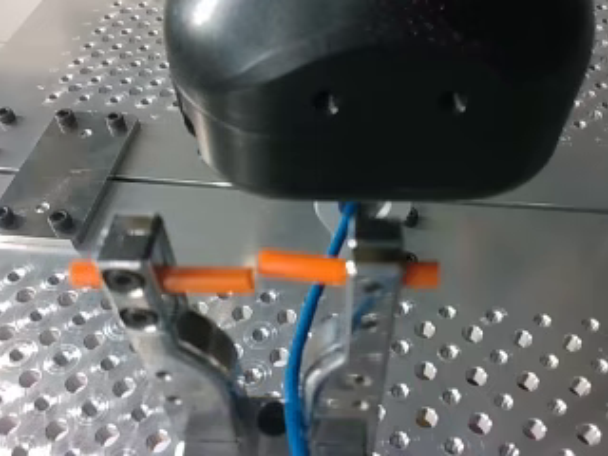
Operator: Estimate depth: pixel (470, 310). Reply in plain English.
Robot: Its depth is about 251 mm.
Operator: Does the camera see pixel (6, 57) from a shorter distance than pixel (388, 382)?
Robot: No
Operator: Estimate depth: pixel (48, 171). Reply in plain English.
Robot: It's roughly 316 mm from the lens.
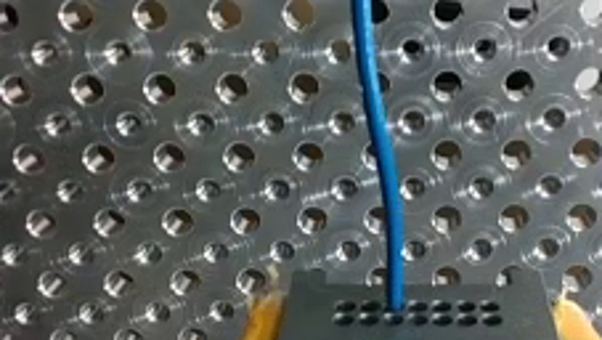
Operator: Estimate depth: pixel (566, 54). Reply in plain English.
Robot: Its depth is about 213 mm.
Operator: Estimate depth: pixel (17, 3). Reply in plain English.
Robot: It's roughly 229 mm from the lens.
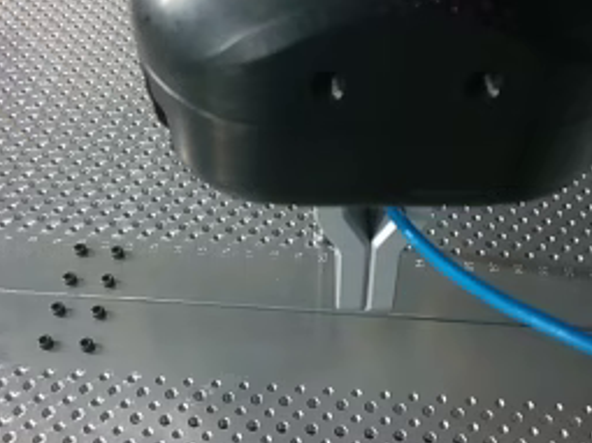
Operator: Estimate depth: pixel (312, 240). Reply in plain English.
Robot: Its depth is about 590 mm.
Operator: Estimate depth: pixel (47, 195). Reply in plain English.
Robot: It's roughly 626 mm from the lens.
